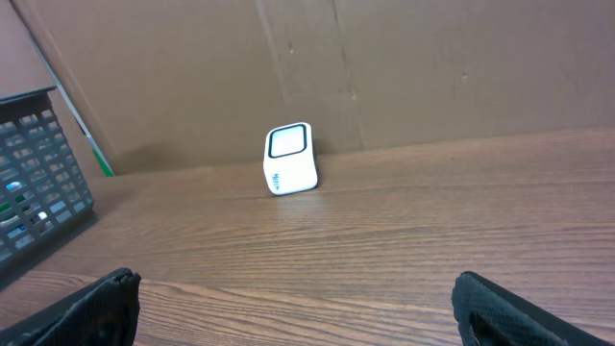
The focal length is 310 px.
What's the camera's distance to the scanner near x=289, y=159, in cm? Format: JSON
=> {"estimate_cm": 53.4}
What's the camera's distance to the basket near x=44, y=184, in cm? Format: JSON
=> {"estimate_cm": 57.3}
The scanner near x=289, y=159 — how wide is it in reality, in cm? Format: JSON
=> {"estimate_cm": 9.0}
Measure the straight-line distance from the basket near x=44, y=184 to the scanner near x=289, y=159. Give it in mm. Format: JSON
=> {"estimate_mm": 461}
